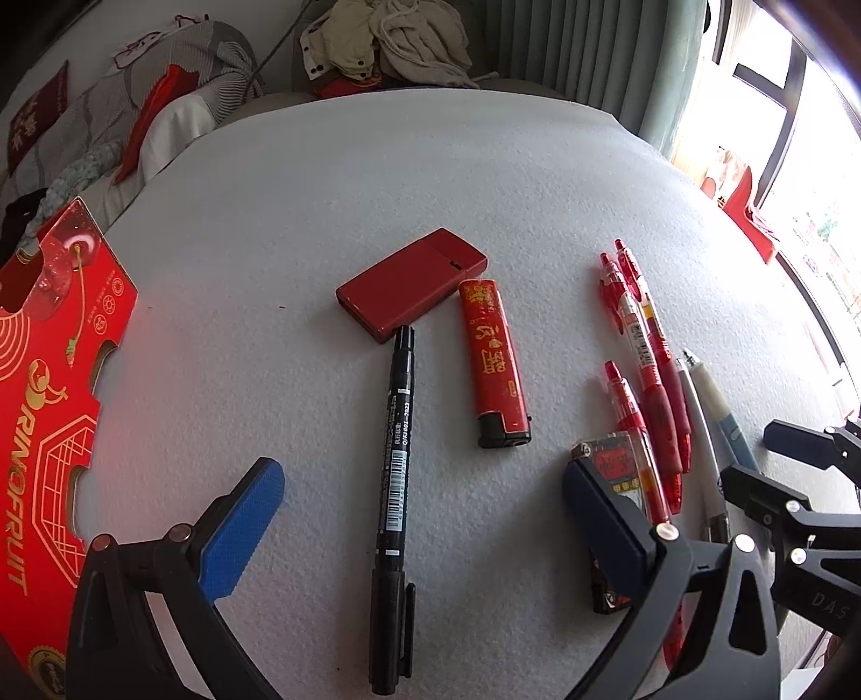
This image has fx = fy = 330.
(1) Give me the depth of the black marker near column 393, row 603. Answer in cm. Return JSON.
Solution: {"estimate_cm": 8.7}
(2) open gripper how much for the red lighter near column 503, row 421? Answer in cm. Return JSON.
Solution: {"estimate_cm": 1.8}
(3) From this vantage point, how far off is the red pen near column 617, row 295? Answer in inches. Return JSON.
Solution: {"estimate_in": 6.0}
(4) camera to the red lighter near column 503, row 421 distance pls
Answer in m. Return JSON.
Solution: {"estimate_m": 0.117}
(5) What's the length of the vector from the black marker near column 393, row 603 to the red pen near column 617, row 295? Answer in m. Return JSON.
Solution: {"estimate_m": 0.174}
